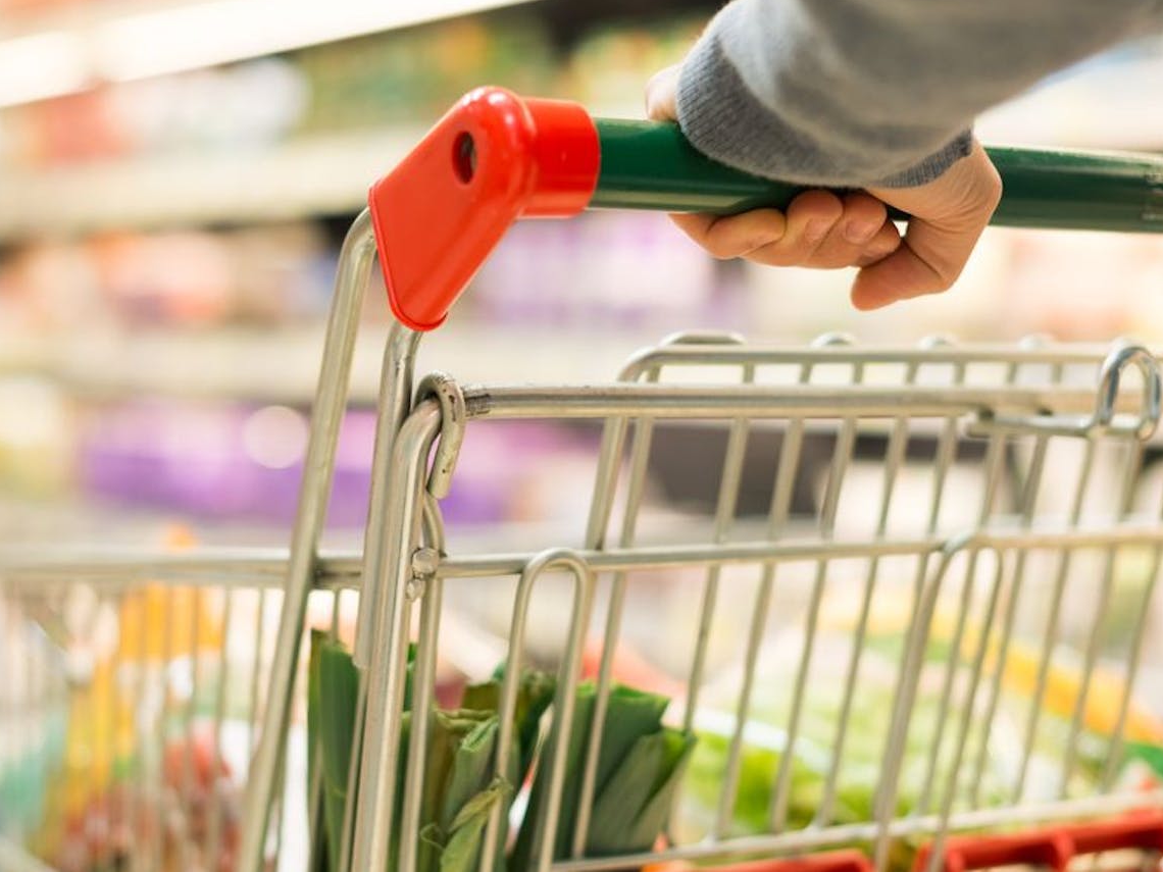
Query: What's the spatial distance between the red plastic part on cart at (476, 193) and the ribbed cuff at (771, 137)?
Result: I get 4.3 in.
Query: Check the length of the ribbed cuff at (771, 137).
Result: My estimate is 3.8 in.
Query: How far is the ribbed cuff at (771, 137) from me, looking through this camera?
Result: Roughly 31.7 in.
